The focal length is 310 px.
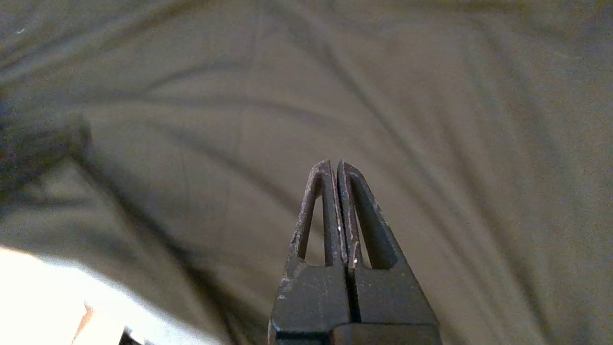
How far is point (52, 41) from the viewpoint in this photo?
0.23 meters

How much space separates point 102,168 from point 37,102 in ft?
0.24

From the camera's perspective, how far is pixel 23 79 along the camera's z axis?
24.3 centimetres

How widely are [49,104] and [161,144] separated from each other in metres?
0.10

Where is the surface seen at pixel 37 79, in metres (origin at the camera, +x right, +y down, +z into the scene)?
(-0.214, -0.075, 0.241)

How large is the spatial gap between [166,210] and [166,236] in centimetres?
2.1

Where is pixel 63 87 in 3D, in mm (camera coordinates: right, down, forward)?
(-191, -67, 239)

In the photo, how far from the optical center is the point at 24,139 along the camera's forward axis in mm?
248

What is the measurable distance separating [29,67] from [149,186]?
132 millimetres

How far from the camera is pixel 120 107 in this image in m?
0.23

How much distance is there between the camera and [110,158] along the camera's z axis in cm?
24.2

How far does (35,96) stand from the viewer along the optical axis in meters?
0.24

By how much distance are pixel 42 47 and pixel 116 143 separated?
9.1cm

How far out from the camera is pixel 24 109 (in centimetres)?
24.6

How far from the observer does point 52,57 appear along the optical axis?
23.5 cm

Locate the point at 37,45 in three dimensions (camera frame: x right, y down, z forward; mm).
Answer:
(-208, -98, 235)

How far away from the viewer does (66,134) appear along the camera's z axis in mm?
241
